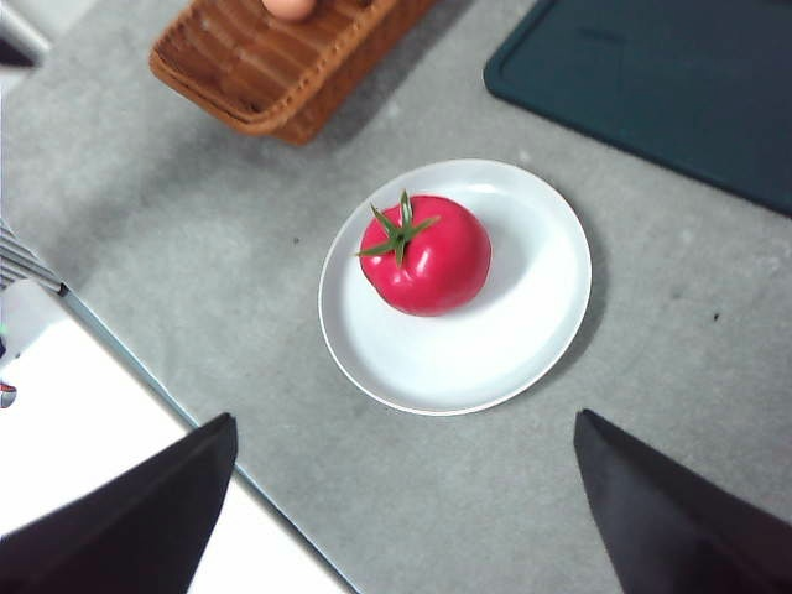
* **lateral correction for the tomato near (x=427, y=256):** Right: 13 mm.
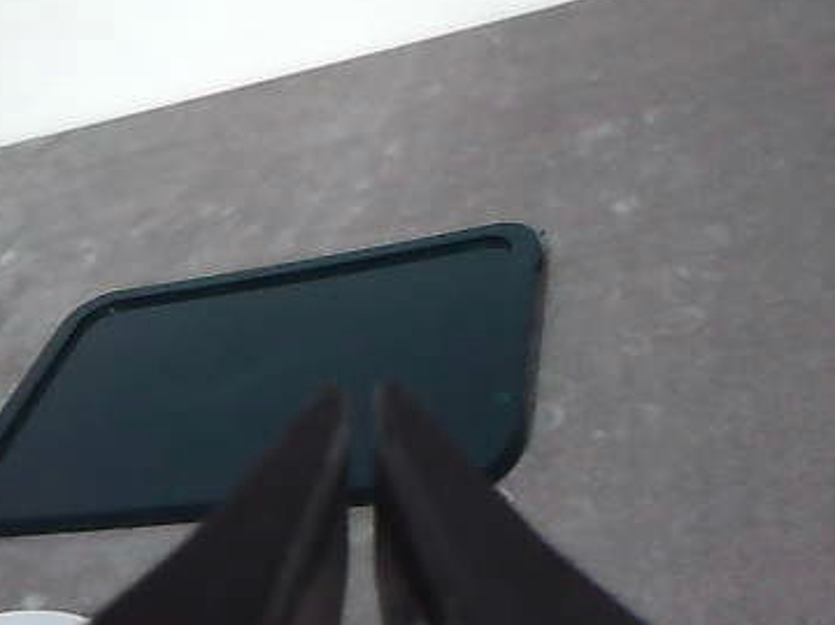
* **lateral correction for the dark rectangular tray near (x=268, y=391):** Left: 39 mm.
